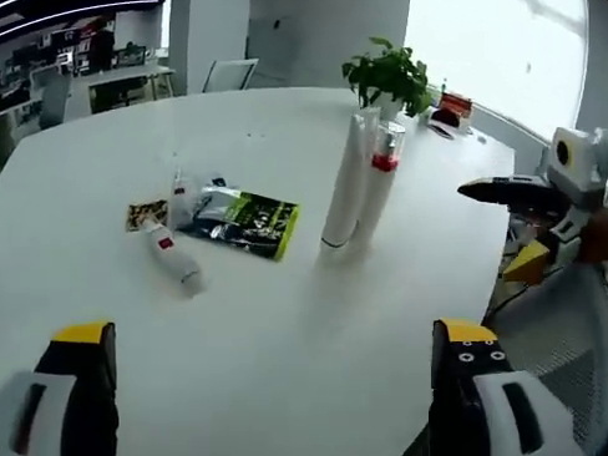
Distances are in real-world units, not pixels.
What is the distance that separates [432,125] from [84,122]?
1.501m

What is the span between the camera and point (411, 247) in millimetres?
376

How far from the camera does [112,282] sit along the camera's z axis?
0.240 meters

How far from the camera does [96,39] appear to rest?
2.210 m

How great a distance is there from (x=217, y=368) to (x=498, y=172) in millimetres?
1080

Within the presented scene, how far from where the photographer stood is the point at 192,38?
199.9 cm

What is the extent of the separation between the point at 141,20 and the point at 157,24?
0.433 meters

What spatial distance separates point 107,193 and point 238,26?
295.9cm

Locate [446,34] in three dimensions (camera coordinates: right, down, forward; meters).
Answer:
(1.369, -1.683, 1.636)

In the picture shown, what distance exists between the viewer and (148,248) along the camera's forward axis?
29.2cm

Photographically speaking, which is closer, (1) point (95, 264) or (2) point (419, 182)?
(1) point (95, 264)

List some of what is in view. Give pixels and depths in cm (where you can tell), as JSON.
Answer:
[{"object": "white counter", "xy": [282, 319], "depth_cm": 25.6}, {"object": "red band", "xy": [166, 243]}, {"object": "dark green packet", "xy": [247, 222], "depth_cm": 35.7}, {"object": "small card", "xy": [147, 214]}]

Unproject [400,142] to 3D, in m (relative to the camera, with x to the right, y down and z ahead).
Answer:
(0.113, -0.095, 0.278)

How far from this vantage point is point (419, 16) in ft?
5.592

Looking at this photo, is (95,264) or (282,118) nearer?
(95,264)

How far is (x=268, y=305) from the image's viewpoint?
26.7cm

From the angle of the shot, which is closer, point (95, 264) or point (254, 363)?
point (254, 363)

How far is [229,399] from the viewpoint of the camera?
18.2 centimetres
